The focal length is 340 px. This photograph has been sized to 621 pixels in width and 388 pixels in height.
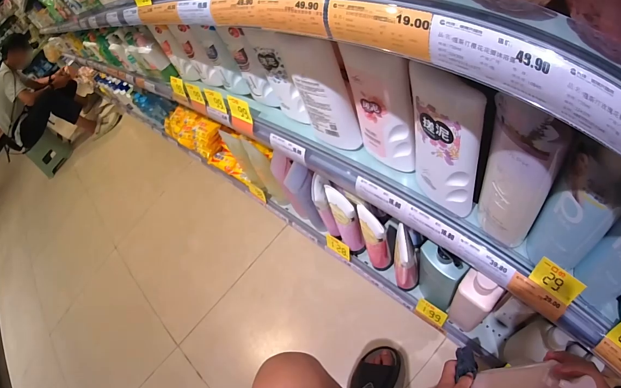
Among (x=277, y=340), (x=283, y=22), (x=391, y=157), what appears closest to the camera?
(x=283, y=22)

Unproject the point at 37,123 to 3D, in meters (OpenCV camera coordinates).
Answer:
(-1.773, -0.537, 1.645)

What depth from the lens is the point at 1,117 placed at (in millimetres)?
1429

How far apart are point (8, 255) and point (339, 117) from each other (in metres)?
2.581

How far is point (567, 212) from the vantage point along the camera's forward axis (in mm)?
253

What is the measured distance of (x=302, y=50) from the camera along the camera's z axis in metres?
0.410

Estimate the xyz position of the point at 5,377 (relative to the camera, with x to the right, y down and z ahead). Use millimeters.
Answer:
(-1594, 938, 1008)

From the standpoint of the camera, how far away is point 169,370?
3.014 feet

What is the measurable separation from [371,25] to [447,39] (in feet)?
0.202

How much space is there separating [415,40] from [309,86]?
0.252m

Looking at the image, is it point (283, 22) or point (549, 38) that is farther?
point (283, 22)

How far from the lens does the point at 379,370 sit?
0.726 m

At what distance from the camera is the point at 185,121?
1138 millimetres

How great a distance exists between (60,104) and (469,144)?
2.325m

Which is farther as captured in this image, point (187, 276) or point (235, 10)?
point (187, 276)

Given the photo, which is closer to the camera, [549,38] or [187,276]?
[549,38]

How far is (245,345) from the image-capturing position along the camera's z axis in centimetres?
91.3

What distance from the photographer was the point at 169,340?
3.179 feet

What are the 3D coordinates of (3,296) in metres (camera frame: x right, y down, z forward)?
(-2.011, 0.626, 1.436)

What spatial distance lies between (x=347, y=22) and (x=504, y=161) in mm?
190

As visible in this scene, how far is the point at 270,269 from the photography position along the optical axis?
101.1 centimetres

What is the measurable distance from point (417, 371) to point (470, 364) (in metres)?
0.417

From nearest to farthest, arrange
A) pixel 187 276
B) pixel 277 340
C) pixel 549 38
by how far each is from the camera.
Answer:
pixel 549 38, pixel 277 340, pixel 187 276
